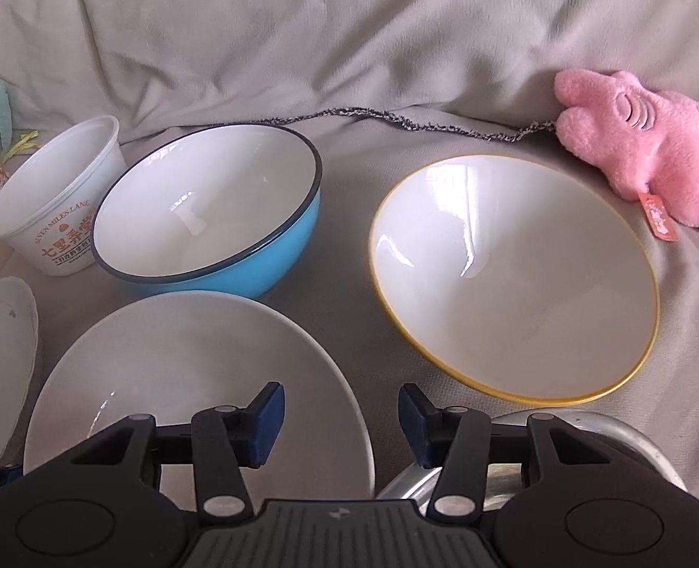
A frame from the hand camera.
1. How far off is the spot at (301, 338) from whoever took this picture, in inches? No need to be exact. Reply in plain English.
In camera coordinates, the spot at (301, 338) has a depth of 5 inches.
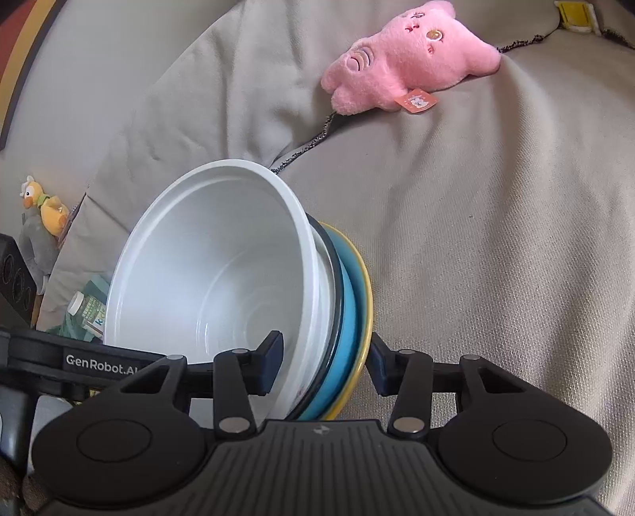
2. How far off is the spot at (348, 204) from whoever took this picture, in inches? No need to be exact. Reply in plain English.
In camera coordinates, the spot at (348, 204) has a depth of 11 inches.
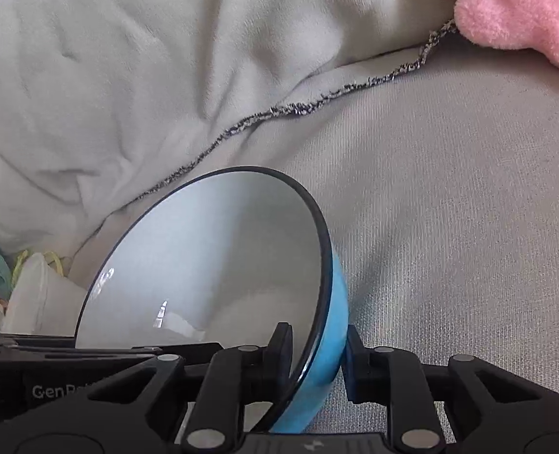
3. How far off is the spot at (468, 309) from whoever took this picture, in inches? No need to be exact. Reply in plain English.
In camera coordinates, the spot at (468, 309) has a depth of 6 inches.
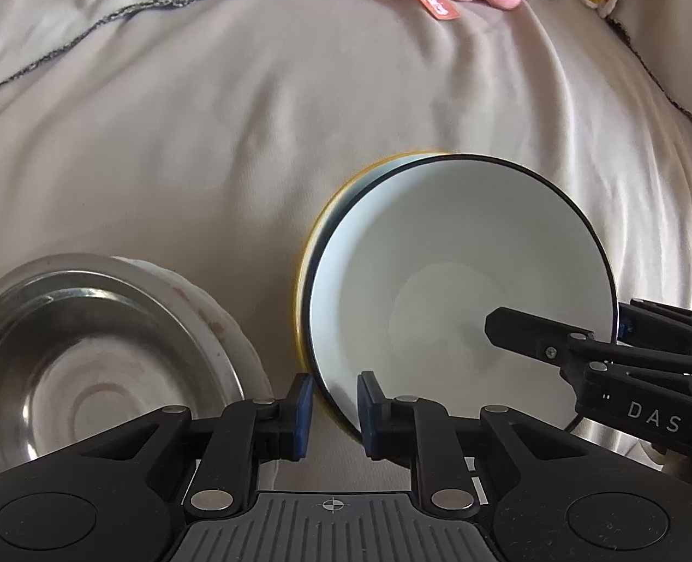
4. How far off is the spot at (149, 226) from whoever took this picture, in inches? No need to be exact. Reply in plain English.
In camera coordinates, the spot at (149, 226) has a depth of 10 inches.
